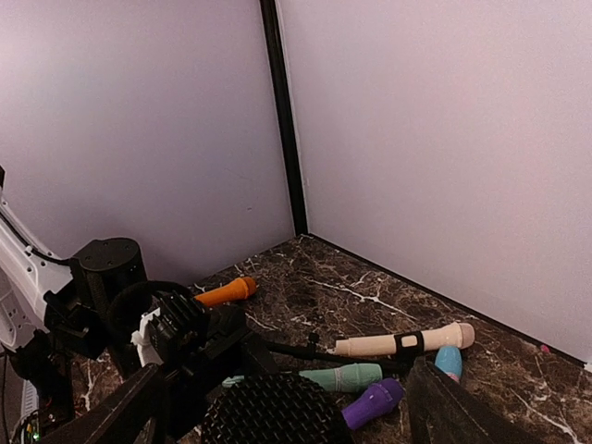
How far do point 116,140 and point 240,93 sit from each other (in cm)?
33.4

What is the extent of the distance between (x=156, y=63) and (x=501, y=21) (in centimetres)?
68.5

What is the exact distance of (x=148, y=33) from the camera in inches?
23.06

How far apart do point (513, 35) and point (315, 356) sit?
0.579 m

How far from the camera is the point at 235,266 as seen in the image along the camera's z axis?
2.688ft

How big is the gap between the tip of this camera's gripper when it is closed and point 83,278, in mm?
232

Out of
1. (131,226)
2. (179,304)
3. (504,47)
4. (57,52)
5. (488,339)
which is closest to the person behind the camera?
(179,304)

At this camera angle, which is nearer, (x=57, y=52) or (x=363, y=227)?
(x=57, y=52)

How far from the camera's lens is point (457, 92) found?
442mm

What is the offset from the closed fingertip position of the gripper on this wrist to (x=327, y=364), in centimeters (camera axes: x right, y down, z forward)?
(6.7, 18.2, 39.2)

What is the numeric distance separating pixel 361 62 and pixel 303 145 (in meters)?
0.311

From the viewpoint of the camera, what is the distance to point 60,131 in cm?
54.0

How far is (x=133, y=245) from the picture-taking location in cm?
25.3

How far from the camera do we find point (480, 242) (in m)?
0.503

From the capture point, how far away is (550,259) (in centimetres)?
38.9

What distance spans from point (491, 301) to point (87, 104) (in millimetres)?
920

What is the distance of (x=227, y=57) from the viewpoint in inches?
28.06

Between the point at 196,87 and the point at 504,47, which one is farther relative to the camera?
the point at 196,87

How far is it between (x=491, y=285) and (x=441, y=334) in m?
0.160

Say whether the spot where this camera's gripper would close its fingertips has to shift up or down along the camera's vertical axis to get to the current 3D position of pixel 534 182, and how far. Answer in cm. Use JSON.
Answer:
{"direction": "up", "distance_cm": 11.4}

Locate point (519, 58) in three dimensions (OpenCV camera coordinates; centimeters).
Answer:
(33.8, -23.9, 33.3)

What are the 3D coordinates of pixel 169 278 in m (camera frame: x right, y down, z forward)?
(-0.308, 0.147, 0.785)

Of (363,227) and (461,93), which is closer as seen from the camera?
(461,93)

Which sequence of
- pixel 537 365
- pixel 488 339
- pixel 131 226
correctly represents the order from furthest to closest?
pixel 131 226
pixel 488 339
pixel 537 365

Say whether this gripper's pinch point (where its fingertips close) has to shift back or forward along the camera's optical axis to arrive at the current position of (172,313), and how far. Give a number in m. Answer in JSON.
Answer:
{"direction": "forward", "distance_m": 0.081}

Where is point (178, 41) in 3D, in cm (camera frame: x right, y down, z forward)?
(-25.6, -42.6, 63.1)

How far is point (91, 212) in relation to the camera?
2.051 ft
